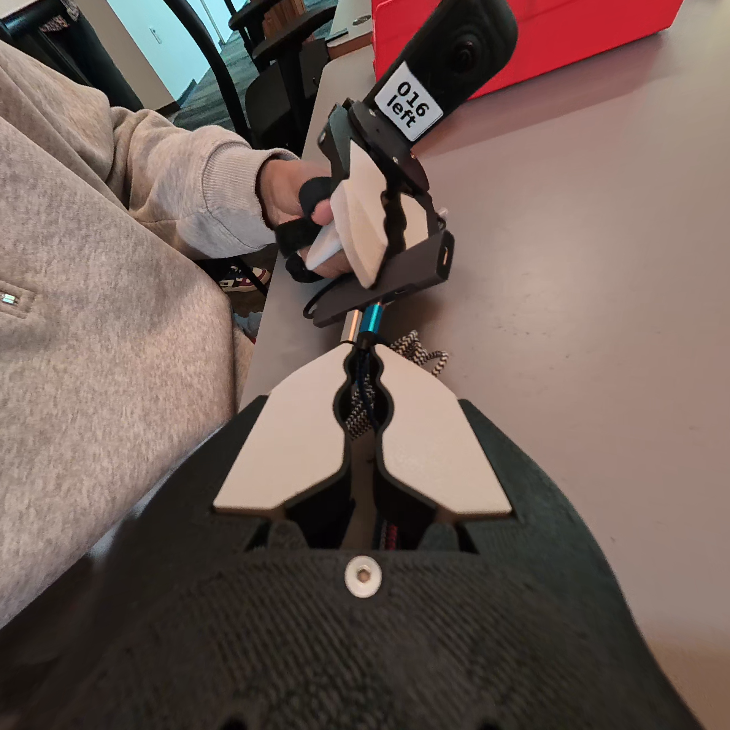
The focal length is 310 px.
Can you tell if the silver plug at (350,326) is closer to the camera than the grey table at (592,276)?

Yes

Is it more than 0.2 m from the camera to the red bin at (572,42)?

Yes

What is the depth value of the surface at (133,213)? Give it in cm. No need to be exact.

About 31 cm.

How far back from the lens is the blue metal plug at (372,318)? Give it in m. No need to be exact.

That's 0.14 m.

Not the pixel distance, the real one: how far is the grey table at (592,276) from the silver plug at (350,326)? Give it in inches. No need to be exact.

Somewhere around 7 in.

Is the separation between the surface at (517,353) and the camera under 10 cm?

No

